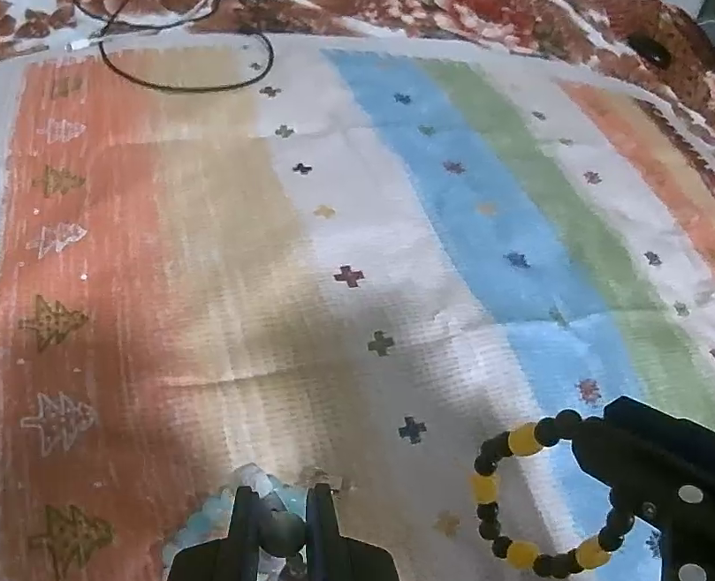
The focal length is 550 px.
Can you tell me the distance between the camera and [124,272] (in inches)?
12.61

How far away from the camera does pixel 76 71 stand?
0.46m

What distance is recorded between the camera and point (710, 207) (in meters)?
0.61

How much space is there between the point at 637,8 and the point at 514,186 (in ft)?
2.67

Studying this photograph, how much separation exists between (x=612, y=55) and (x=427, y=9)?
36.0 cm

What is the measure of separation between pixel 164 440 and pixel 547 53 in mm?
795

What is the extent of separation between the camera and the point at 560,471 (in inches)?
11.80

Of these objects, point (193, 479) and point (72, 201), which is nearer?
point (193, 479)

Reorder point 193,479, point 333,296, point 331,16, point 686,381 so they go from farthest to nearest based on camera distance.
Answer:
1. point 331,16
2. point 686,381
3. point 333,296
4. point 193,479

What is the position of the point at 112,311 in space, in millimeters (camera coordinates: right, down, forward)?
(-144, 10, 300)

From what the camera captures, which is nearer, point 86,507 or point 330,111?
point 86,507

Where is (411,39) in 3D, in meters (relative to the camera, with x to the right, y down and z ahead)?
(0.079, -0.331, 0.661)

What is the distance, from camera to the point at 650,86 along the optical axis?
831 millimetres

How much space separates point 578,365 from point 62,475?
0.33m

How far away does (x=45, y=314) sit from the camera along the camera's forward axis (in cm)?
28.4

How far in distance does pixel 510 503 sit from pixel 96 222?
0.32 meters

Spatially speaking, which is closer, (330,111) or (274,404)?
(274,404)

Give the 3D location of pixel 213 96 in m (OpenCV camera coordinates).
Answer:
(-0.125, -0.181, 0.465)

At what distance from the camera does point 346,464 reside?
0.905ft

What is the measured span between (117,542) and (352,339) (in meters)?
0.18

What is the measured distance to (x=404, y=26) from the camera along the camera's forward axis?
2.235 feet

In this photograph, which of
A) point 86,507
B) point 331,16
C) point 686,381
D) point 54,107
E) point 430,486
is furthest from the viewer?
point 331,16

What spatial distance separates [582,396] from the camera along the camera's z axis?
34.2 centimetres
